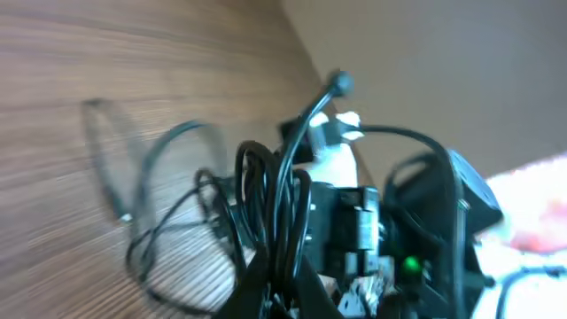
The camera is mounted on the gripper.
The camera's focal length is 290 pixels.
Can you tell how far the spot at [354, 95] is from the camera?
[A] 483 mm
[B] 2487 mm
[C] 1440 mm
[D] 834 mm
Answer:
D
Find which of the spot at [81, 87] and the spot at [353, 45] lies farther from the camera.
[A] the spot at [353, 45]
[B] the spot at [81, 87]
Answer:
A
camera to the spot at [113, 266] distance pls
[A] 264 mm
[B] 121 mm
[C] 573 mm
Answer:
A
